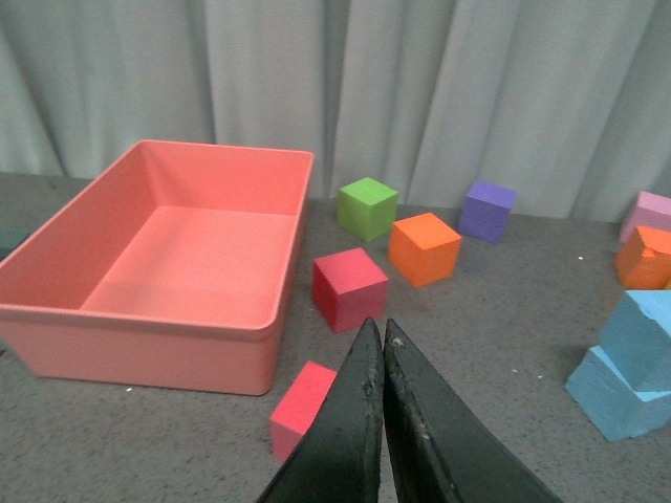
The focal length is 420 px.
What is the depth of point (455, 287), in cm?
52.4
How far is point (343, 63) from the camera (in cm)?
57.2
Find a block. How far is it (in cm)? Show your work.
Pixel: (425, 245)
Endpoints: (389, 259), (460, 239)
Span in pixels = sqrt((460 - 389)^2 + (259 - 239)^2) = 74 px
Actual span: about 9.3 cm
Depth = focal length * actual span / span in pixels = 420 * 9.3 / 74 = 52.8 cm
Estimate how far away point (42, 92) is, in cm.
63.1
